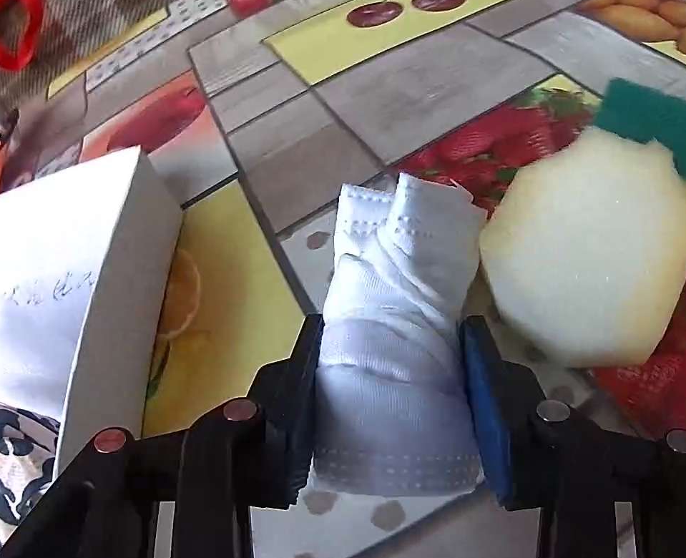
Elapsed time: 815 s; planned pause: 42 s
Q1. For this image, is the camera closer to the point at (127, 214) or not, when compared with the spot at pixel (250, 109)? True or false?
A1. true

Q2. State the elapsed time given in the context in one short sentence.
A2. The elapsed time is 815 s.

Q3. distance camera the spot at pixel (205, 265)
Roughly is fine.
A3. ~174 millimetres

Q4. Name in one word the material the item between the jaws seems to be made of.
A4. Fabric

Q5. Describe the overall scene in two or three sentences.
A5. A black two-jawed gripper holds a folded white fabric item above a table surface printed with fruit and wood-like panels. To the right is a pale, rounded object with a green part at its top. On the left is a white box with faint handwriting on it.

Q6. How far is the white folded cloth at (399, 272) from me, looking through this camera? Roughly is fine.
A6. ~105 millimetres

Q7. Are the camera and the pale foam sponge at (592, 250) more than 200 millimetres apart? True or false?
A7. false

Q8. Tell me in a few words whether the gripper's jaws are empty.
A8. No, they aren't empty.

